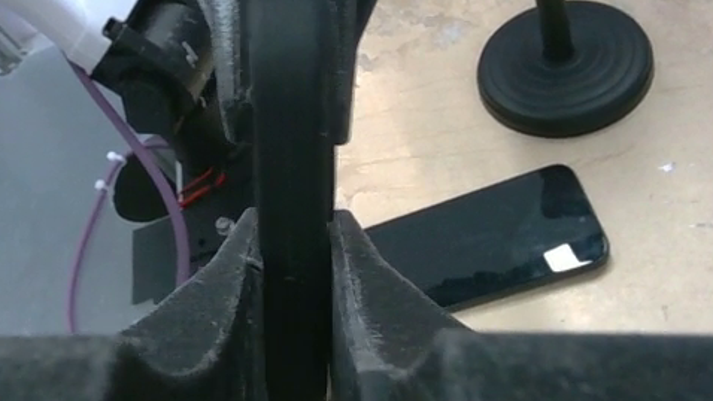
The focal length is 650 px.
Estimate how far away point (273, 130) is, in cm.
10.3
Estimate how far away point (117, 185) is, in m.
0.540
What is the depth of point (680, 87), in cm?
40.1
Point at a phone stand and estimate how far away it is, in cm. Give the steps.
Pixel: (569, 54)
Opposite edges: (511, 19), (652, 65)
Span in the image = sqrt((652 - 511)^2 + (65 - 19)^2) = 148 px
Real span ≈ 9.8 cm
Depth = focal length * real span / span in the image = 650 * 9.8 / 148 = 43.0 cm
